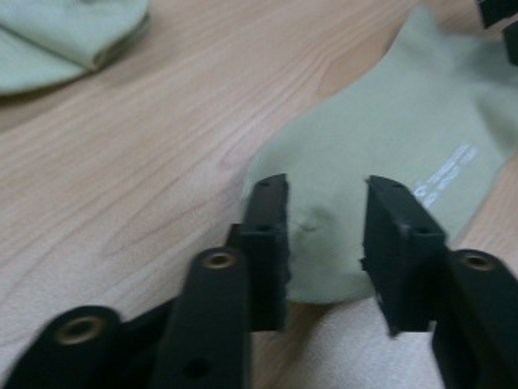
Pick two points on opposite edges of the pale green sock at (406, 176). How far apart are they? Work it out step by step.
Real size ≈ 7.8 cm
Opposite edges: (334, 95), (457, 233)
Size in pixels = √((457 − 334)² + (233 − 95)²) = 185 px
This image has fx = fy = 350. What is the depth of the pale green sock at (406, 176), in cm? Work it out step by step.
Distance = focal length × real size ÷ size in pixels = 350 × 7.8 ÷ 185 = 14.8 cm
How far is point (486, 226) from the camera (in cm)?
14.2
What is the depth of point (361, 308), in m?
0.12
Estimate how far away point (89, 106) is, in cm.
13.6
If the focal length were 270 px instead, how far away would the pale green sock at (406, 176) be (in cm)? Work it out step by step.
Distance = focal length × real size ÷ size in pixels = 270 × 7.8 ÷ 185 = 11.4 cm
